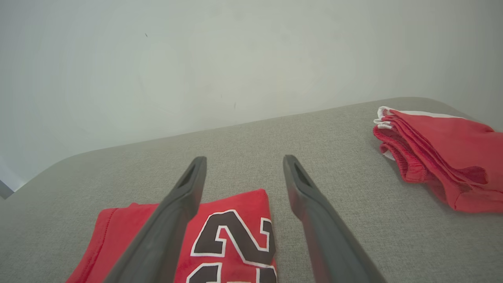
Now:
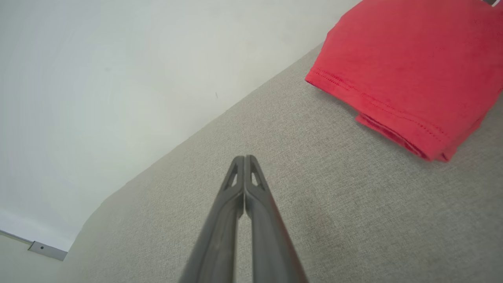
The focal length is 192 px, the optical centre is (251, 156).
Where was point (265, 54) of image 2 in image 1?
[296, 90]
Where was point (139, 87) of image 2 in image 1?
[169, 63]
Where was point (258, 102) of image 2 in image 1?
[280, 132]
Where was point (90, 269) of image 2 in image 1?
[40, 222]
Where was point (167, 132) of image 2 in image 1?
[174, 115]
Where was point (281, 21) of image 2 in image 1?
[322, 69]
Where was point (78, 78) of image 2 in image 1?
[113, 27]
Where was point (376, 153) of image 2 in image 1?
[382, 234]
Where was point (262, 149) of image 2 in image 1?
[275, 181]
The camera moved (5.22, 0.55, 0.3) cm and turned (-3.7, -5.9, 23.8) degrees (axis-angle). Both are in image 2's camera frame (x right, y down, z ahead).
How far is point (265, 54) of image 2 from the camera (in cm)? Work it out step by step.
Same point in image 1: (296, 90)
Lens distortion: small
Without the rotation = (296, 90) rotated by (3.7, 5.9, -23.8) degrees = (283, 57)
Parallax in x = 283 - 265 = 18 px
Pixels from centre = 283 - 251 = 32 px
Depth = (focal length * move right - pixels from centre * move ahead) / parallax = (192 * 5.22 - 32 * 0.3) / 18 = (1002.24 - 9.6) / 18 = 992.64 / 18 = 55.1 cm
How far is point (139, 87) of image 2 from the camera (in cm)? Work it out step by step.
Same point in image 1: (169, 63)
Lens distortion: small
Without the rotation = (169, 63) rotated by (3.7, 5.9, -23.8) degrees = (157, 89)
Parallax in x = 157 - 139 = 18 px
Pixels from centre = 157 - 251 = -94 px
Depth = (focal length * move right - pixels from centre * move ahead) / parallax = (192 * 5.22 - (-94) * 0.3) / 18 = (1002.24 - (-28.2)) / 18 = 1030.44 / 18 = 57.2 cm
